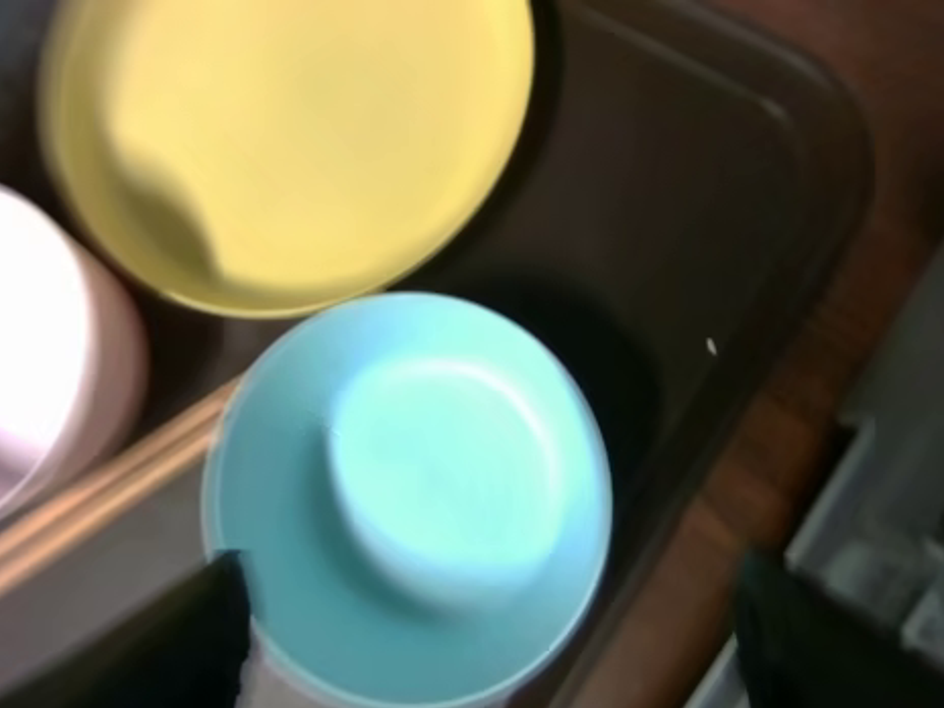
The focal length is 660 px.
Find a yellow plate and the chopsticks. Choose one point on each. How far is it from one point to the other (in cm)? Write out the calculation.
Yellow plate: pixel (291, 143), depth: about 24.9 cm
Chopsticks: pixel (39, 538), depth: about 24.6 cm
Offset across the image: about 17.6 cm
Depth offset = 24.9 - 24.6 = 0.3 cm
Straight-line distance = sqrt(offset across the image^2 + depth offset^2) = sqrt(17.6^2 + 0.3^2) = 17.6 cm
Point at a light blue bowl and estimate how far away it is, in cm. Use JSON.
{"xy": [414, 489], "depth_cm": 22.9}
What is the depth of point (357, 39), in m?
0.25
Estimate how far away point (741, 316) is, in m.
0.23
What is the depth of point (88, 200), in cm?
24.4
